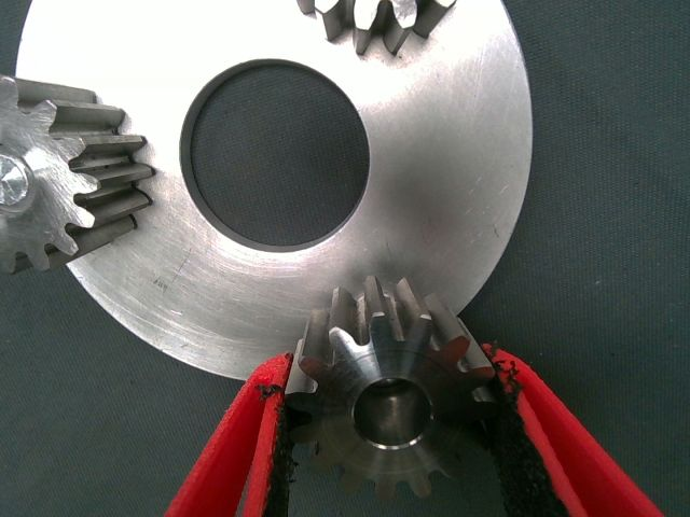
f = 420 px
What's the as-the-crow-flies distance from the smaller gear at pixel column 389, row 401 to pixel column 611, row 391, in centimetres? approx 10.3 cm
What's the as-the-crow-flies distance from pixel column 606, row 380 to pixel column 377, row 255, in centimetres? approx 9.3 cm
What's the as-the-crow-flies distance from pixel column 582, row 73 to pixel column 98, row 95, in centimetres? approx 13.2 cm
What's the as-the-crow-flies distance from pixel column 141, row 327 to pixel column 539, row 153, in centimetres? approx 12.9 cm
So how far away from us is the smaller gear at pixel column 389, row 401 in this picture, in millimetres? Its depth is about 83 mm.
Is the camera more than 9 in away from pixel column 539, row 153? no
